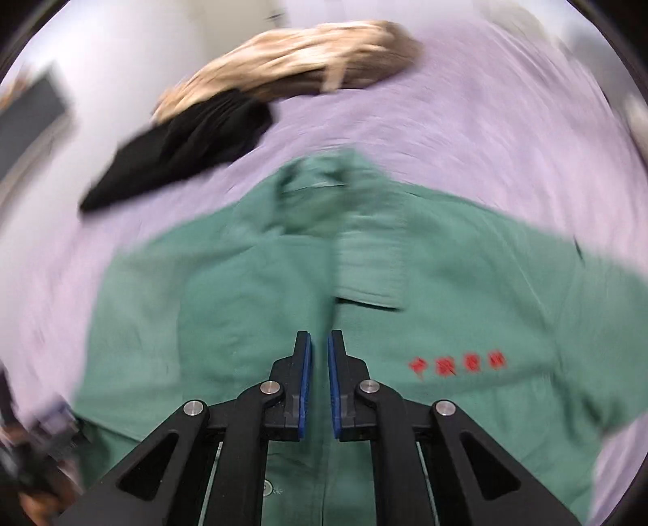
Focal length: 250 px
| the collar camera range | 222 millimetres. |
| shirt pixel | (242, 304) |
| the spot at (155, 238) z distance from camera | 233 millimetres. |
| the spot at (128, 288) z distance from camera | 192 millimetres. |
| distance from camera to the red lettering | 121 millimetres. |
